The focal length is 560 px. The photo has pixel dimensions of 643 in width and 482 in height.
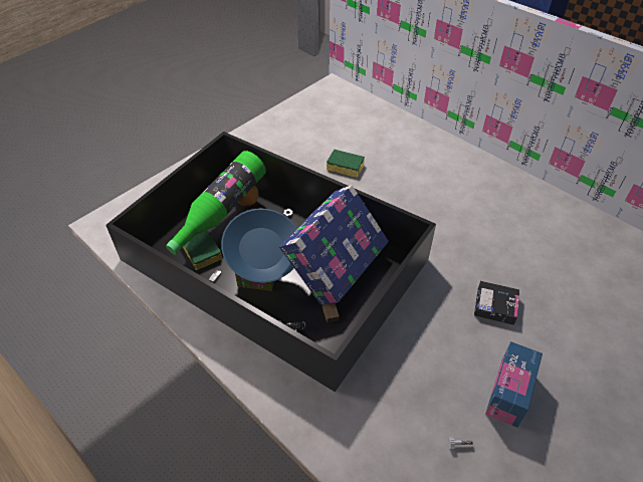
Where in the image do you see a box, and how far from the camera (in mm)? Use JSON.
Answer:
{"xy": [497, 302], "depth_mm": 1178}

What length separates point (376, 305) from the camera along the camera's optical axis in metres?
1.060

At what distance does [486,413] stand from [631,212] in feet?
2.150

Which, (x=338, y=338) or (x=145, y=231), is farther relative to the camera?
(x=145, y=231)

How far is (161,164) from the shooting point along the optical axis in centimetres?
263.8

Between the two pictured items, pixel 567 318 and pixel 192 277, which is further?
pixel 567 318

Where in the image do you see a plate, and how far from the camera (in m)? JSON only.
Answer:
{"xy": [257, 245], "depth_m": 1.193}

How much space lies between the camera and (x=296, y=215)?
1.386 m

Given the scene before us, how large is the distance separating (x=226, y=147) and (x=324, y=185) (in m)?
0.306

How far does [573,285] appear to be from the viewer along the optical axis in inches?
48.92

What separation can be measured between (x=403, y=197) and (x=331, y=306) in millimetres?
402

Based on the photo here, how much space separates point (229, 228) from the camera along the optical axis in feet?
3.871

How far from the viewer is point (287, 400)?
3.476ft

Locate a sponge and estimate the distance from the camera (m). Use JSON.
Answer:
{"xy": [202, 250], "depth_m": 1.272}

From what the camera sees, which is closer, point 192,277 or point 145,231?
point 192,277

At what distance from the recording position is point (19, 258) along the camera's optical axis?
2244mm

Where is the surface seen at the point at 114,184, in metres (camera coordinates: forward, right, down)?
(2.544, -0.963, -0.263)

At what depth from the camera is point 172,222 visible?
4.497 ft

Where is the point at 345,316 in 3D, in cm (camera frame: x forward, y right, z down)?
(118.3, 5.0, 16.1)

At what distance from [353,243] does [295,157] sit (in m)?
0.442
